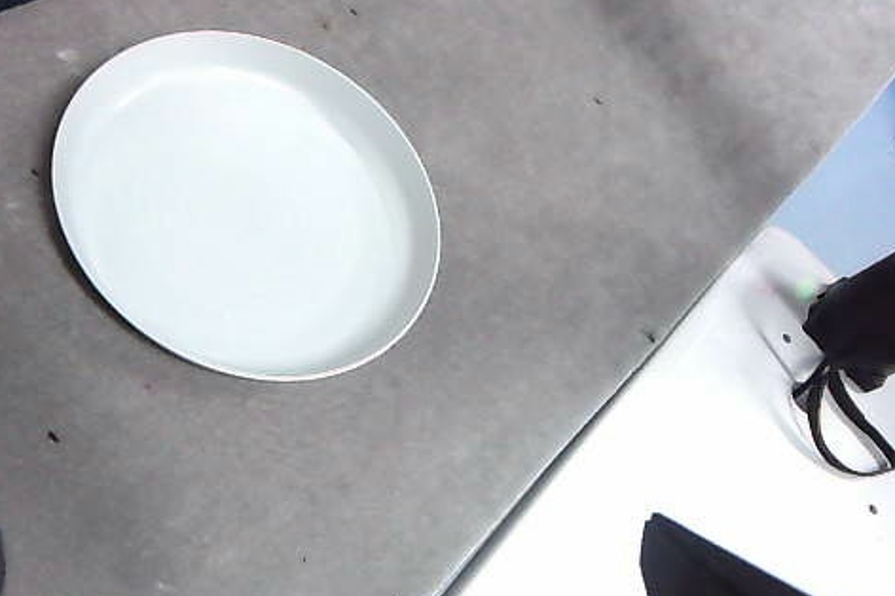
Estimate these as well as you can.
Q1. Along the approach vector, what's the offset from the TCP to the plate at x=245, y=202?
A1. 30.7 cm

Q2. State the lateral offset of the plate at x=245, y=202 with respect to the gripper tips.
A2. 4.0 cm to the left

